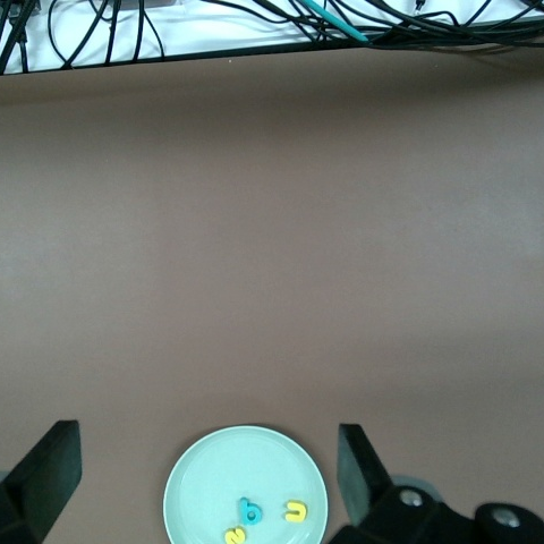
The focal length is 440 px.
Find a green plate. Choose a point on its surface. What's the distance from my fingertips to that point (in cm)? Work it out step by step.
Where the fingertips would meet: pixel (212, 433), depth ≈ 16.4 cm
Green plate: pixel (255, 465), depth ≈ 54.7 cm
Forward = object depth - fingertip depth = 54.7 - 16.4 = 38.3 cm
Right of the fingertips ≈ 2.8 cm
Down from the fingertips ≈ 18.0 cm
Distance = √(forward² + right² + down²) = √(38.3² + 2.8² + 18.0²) = 42.4 cm
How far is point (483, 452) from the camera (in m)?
0.548
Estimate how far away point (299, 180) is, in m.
0.554
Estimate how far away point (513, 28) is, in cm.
54.8
